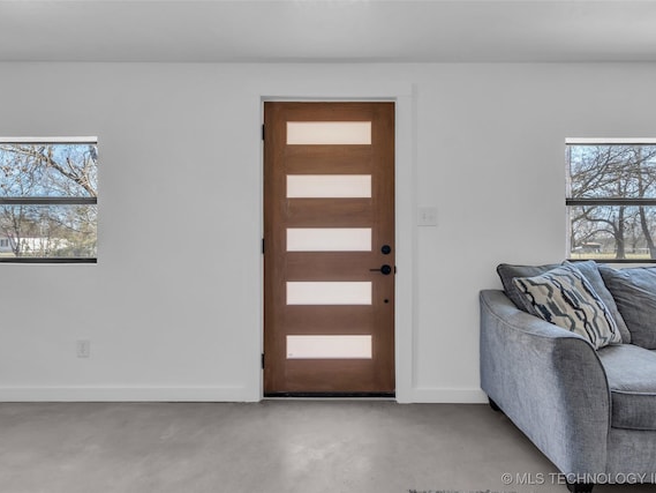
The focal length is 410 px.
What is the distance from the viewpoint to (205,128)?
288 cm

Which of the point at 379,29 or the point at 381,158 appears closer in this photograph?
the point at 379,29

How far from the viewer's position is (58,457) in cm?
215

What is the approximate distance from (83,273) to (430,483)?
2590mm

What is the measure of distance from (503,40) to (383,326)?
2.00 meters

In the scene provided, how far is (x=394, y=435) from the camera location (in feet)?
7.59

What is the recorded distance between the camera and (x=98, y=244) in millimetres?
2916

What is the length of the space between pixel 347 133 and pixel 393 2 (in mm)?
946

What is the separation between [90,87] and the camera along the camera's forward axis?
2.91 meters

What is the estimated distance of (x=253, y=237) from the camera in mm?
2862

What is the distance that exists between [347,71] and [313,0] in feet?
2.54

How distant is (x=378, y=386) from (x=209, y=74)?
8.19ft

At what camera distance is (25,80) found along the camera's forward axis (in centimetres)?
293

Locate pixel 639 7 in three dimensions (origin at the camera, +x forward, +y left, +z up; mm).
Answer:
(2067, -1629, 1248)

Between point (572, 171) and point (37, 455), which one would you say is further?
point (572, 171)

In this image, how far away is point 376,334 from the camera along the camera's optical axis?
114 inches

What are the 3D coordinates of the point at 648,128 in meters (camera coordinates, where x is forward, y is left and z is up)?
(2.74, -2.22, 0.82)

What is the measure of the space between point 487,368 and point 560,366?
0.97m

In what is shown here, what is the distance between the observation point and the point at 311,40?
2.52m

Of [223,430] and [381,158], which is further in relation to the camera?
[381,158]

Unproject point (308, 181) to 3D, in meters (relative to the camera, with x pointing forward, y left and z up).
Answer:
(2.91, 0.14, 0.46)
